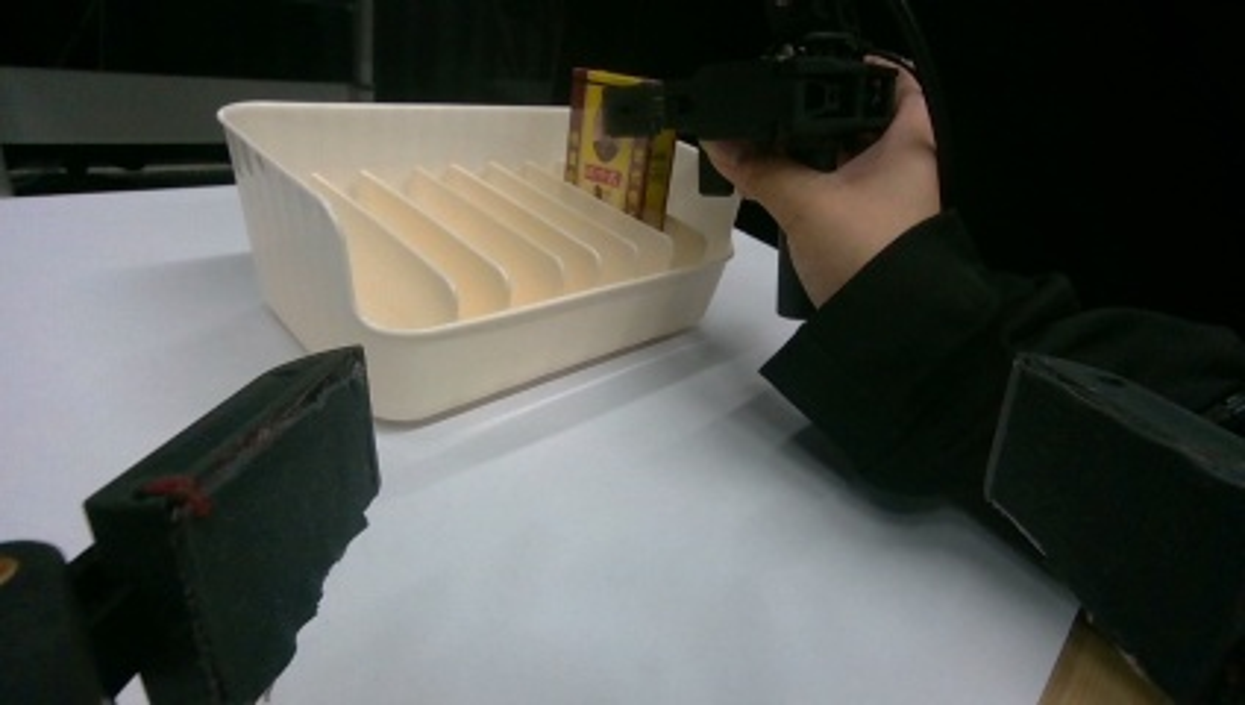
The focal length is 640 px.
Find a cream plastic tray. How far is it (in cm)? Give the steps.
Pixel: (456, 192)
Edges: (253, 261), (726, 261)
Size in the image = 726 - 253 = 473 px
Physical size: about 23.1 cm
Depth = focal length * physical size / size in the image = 640 * 23.1 / 473 = 31.3 cm
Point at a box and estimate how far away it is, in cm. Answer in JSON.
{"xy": [615, 165], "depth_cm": 34.9}
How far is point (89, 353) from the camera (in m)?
0.258
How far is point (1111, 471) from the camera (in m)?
0.069
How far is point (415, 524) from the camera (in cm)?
22.0
